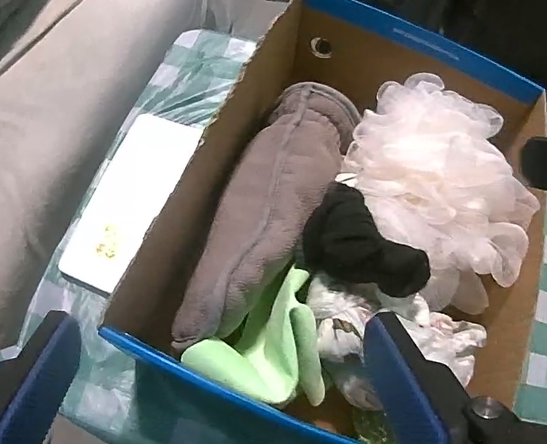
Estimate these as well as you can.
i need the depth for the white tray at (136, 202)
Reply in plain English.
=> Somewhere near 13.6 inches.
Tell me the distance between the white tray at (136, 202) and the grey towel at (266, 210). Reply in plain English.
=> They're about 5.1 inches apart.
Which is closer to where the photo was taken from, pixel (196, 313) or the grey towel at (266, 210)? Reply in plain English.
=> Pixel (196, 313), by the look of it.
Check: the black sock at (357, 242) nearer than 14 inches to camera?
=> Yes.
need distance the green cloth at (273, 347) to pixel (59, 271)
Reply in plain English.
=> Straight line: 7.3 inches.
